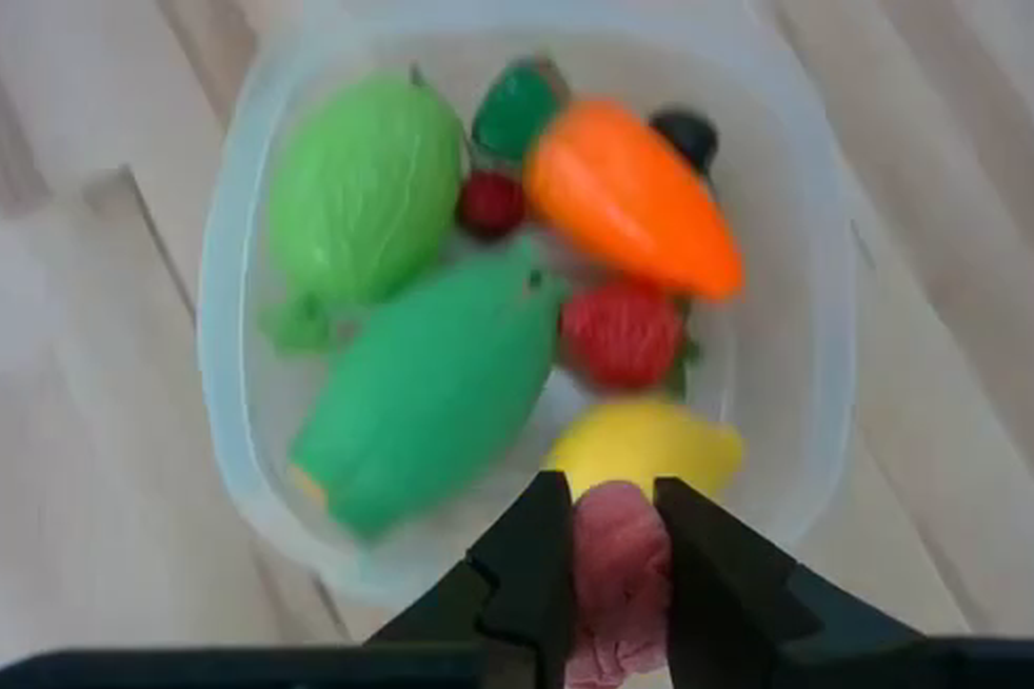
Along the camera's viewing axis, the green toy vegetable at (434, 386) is 18.6 centimetres out.
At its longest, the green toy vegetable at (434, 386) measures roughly 9.4 centimetres.
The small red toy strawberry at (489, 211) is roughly 2.1 centimetres across.
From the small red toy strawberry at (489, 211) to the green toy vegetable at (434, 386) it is 6.4 centimetres.
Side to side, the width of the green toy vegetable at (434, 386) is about 5.5 centimetres.
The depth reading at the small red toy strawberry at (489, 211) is 21.6 centimetres.
